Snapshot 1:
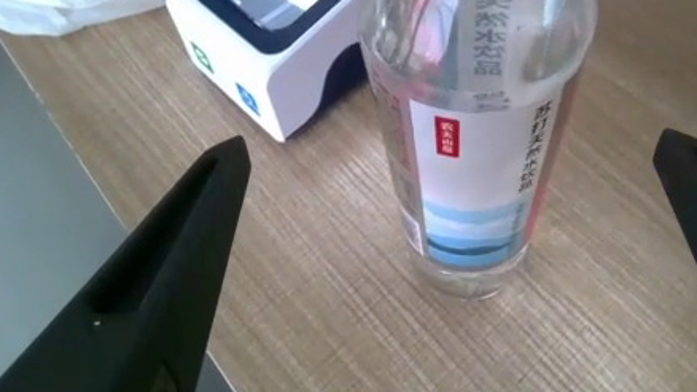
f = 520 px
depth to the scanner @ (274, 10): 26.4 centimetres
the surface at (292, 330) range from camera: 25.1 centimetres
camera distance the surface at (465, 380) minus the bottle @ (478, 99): 11.9 centimetres
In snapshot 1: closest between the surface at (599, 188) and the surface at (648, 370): the surface at (648, 370)
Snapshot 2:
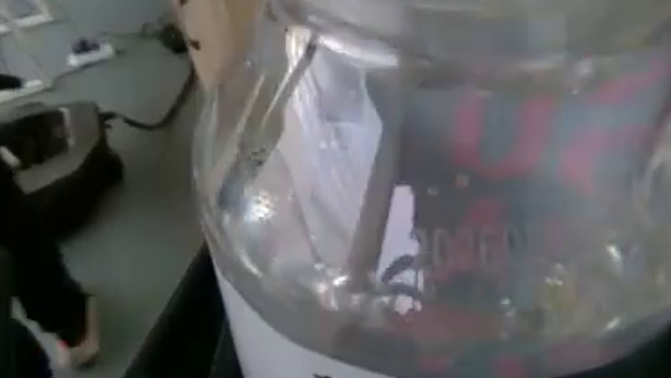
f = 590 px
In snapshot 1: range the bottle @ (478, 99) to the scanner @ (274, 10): 18.5 centimetres
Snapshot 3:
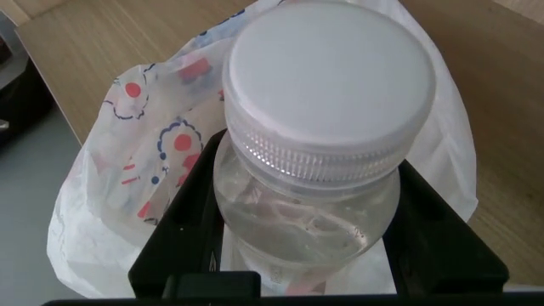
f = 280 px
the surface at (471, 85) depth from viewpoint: 28.3 centimetres
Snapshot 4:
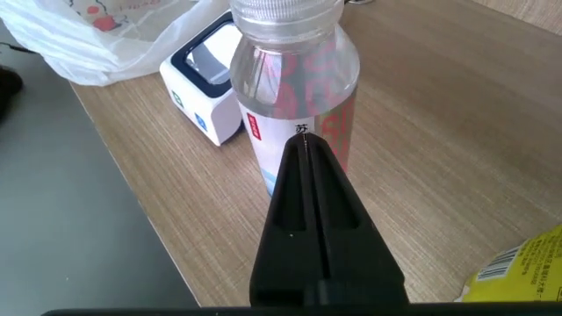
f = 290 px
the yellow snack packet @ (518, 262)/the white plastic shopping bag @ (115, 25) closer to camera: the yellow snack packet
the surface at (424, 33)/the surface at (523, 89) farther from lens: the surface at (424, 33)
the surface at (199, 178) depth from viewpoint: 27.8 centimetres
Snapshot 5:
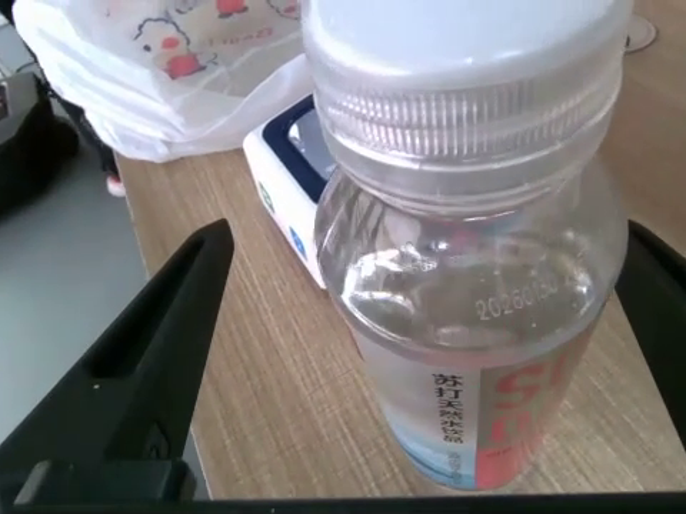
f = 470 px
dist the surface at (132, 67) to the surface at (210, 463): 24.7 centimetres
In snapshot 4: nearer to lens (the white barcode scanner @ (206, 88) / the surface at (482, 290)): the surface at (482, 290)
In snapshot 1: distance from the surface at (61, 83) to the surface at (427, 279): 27.2 centimetres
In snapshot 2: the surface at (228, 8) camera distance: 86.8 centimetres
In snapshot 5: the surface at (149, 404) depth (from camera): 8.0 centimetres
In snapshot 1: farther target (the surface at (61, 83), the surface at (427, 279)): the surface at (61, 83)
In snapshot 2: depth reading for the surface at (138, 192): 180.0 centimetres
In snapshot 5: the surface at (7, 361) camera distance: 117.1 centimetres
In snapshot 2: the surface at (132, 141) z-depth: 194.5 centimetres
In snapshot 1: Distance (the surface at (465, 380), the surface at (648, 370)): 7.9 centimetres
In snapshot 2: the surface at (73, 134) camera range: 180.5 centimetres
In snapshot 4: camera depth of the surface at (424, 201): 24.1 centimetres
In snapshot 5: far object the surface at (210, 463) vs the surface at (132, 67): the surface at (132, 67)
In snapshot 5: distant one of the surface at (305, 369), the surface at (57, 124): the surface at (57, 124)
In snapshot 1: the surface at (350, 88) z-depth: 30.2 centimetres
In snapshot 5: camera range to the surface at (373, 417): 21.8 centimetres
